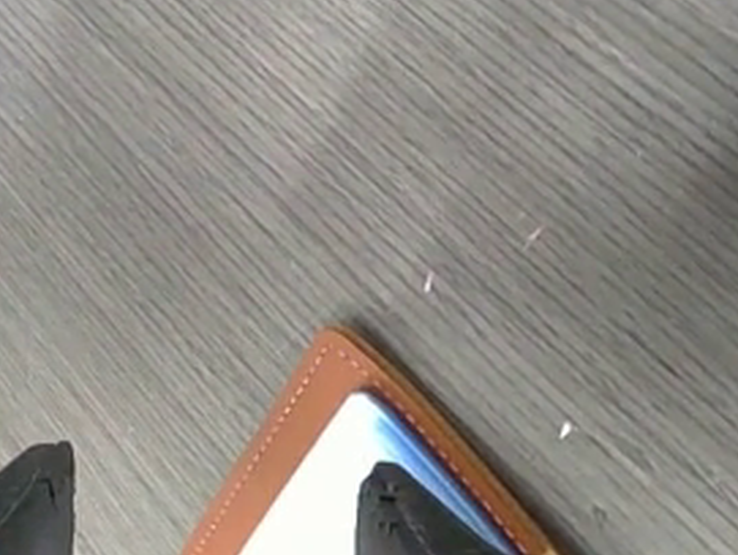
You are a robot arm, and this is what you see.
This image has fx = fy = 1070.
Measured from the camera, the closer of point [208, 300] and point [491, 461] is point [491, 461].
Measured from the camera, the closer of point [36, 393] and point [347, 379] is point [347, 379].
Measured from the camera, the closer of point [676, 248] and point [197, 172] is point [676, 248].
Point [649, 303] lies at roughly 0.165 m from the camera.
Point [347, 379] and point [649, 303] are 0.060 m apart.
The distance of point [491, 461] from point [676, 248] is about 0.051 m.
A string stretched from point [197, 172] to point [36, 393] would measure 0.096 m.
